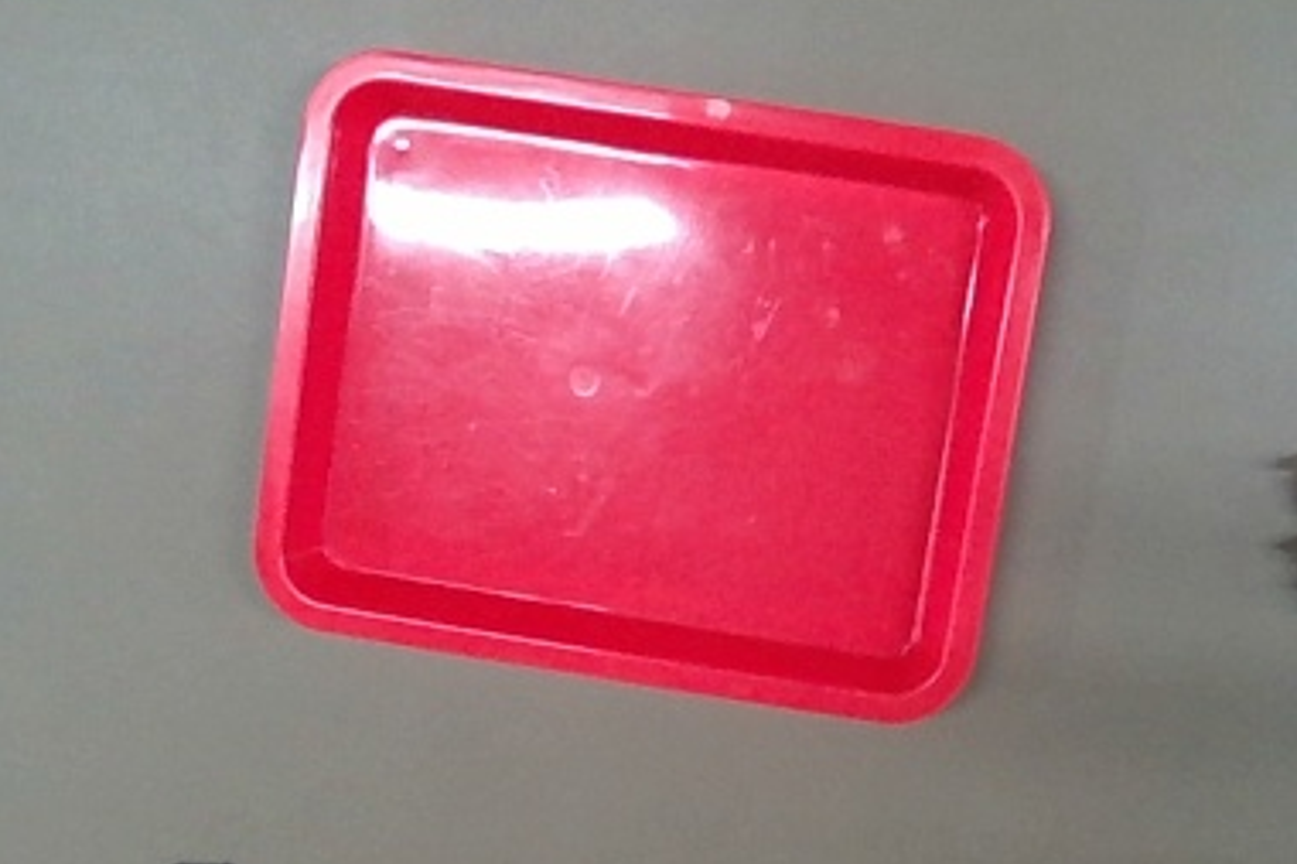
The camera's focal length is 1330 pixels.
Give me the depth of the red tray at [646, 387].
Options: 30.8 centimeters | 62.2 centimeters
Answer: 62.2 centimeters
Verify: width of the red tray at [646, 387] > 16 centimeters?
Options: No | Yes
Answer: Yes
